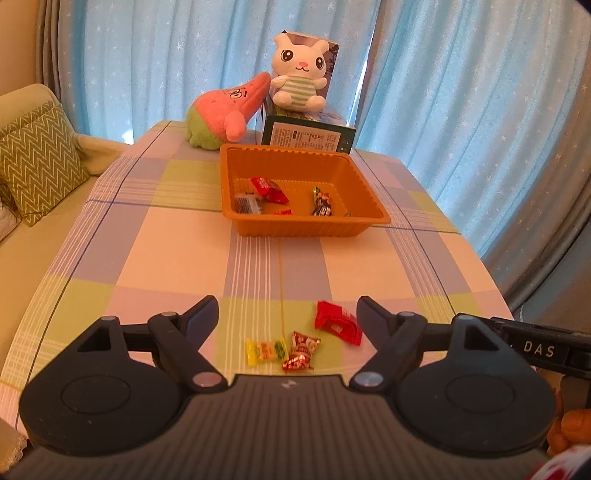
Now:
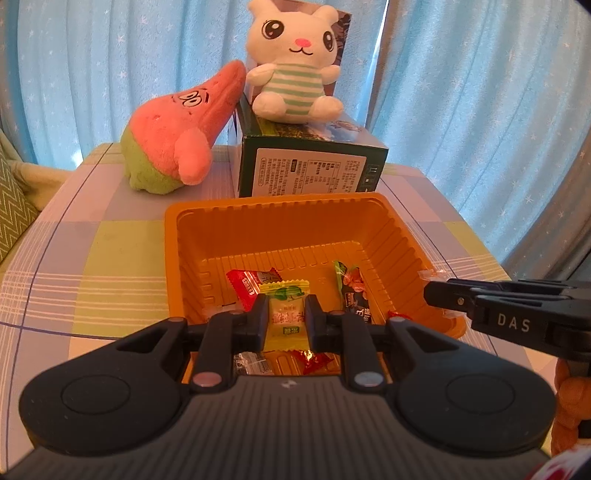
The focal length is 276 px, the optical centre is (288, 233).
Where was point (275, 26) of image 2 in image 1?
[288, 53]
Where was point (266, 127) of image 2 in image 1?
[280, 111]
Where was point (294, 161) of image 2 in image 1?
[295, 131]
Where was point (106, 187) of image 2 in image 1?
[172, 143]
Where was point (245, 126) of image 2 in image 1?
[268, 110]
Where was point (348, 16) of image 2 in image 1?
[337, 46]
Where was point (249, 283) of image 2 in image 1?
[262, 182]
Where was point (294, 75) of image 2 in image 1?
[298, 82]
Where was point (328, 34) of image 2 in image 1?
[319, 59]
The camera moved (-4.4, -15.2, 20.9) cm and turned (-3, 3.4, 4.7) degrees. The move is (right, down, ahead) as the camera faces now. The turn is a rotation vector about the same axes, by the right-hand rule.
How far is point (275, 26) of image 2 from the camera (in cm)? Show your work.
Same point in image 1: (288, 53)
Lens distortion: too large to triangulate
Estimated depth ≈ 26.0 cm
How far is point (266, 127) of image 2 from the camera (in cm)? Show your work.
Same point in image 1: (280, 111)
Lens distortion: too large to triangulate
Estimated depth ≈ 32.2 cm
